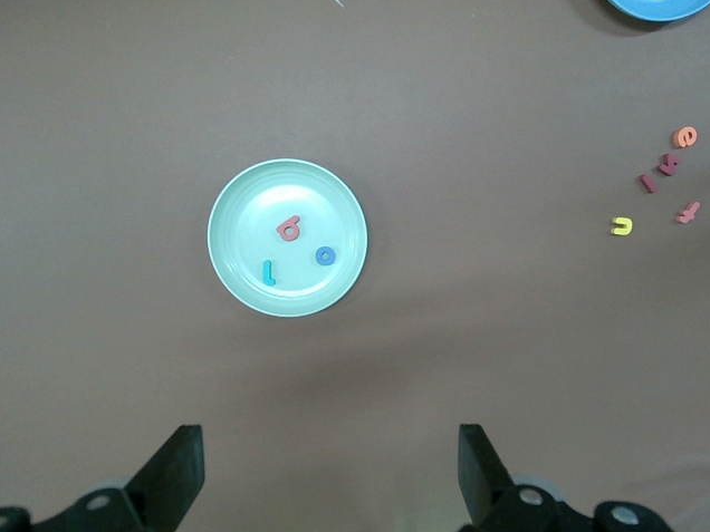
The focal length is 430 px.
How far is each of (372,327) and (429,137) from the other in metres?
0.26

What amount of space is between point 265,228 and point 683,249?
22.58 inches

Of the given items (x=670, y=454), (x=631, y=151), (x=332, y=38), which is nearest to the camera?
(x=332, y=38)

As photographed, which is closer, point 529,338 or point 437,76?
point 437,76

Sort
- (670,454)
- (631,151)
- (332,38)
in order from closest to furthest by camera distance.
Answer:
(332,38)
(631,151)
(670,454)

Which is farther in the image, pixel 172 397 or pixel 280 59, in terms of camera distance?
pixel 172 397

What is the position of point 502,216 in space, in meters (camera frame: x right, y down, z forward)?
(0.197, -0.065, 0.573)

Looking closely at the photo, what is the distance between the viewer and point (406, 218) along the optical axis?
0.57 meters

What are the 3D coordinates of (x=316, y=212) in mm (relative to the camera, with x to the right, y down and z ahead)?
(-49, -69, 556)

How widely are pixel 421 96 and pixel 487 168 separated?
0.13 meters

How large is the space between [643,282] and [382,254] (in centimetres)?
37.0

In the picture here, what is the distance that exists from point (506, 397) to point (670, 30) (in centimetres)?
52.7

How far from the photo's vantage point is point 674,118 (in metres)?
0.56

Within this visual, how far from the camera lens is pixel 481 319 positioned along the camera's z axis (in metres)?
0.59

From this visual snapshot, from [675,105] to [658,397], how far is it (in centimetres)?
41.0

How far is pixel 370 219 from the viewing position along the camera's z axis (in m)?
0.57

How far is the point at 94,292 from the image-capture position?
56.3 centimetres

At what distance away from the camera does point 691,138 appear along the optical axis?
1.846ft

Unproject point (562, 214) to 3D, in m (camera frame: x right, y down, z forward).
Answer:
(0.278, -0.069, 0.576)

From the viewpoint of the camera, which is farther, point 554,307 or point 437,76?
point 554,307

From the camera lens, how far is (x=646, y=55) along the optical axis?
1.806 ft

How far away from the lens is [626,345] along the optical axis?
607 millimetres

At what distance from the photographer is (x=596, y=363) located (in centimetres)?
60.9
